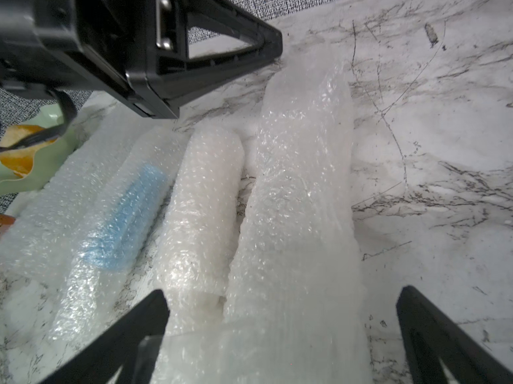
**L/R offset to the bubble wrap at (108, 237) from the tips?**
That's 19.0 centimeters left.

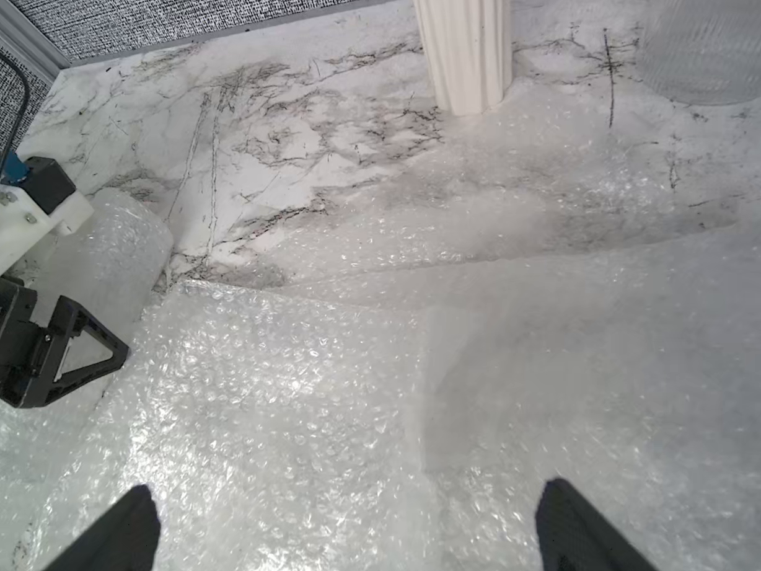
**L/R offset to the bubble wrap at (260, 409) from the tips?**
That's 5.5 centimeters left.

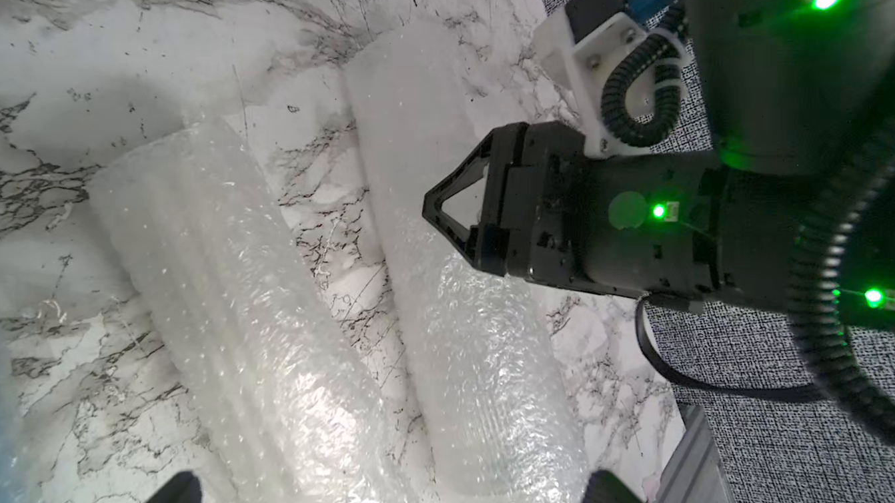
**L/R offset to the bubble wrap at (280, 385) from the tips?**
That's 4.4 centimeters left.

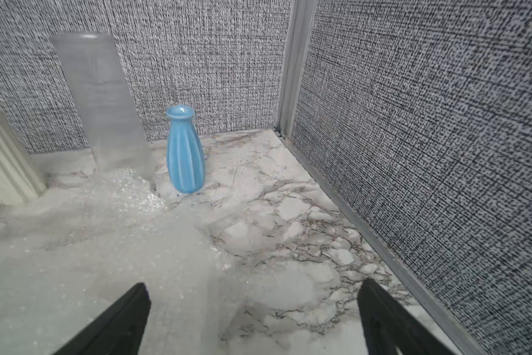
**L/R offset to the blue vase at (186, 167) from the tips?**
That's 9.5 centimeters left.

